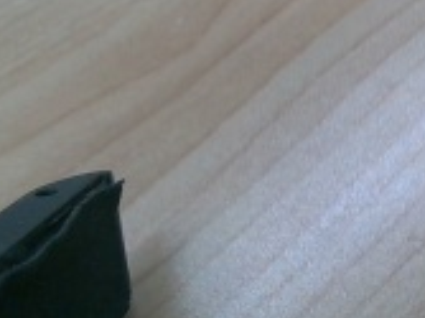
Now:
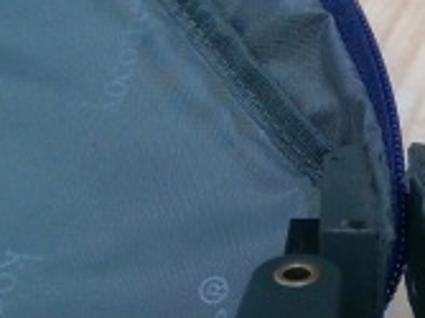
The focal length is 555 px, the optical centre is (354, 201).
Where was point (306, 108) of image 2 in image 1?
out of view
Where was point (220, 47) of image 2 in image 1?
out of view
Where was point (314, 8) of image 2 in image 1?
out of view
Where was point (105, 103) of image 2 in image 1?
out of view
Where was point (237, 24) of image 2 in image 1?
out of view
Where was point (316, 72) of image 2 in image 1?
out of view
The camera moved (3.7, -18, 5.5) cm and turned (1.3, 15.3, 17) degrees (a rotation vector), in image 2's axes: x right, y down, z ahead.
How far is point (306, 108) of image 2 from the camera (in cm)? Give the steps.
In image 1: out of view, so can't triangulate
Estimated depth ~ 13.4 cm
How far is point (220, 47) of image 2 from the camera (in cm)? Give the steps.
In image 1: out of view, so can't triangulate
Estimated depth ~ 14.6 cm
